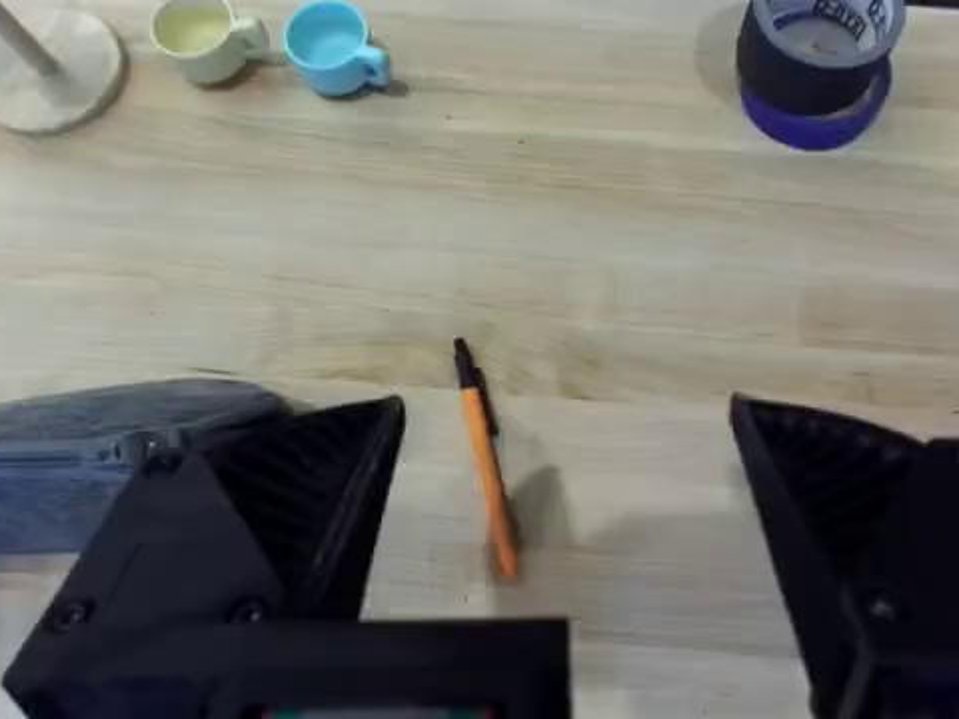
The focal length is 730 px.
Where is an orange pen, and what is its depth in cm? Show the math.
Location: (486, 458)
Endpoints: (464, 340), (510, 578)
Size in the image = √((510 − 464)² + (578 − 340)²) = 242 px
Actual size ≈ 14.3 cm
Depth = focal length × actual size / size in the image = 730 × 14.3 / 242 = 43.1 cm
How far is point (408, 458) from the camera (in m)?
0.436
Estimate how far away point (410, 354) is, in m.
0.455
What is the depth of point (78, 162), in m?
0.495
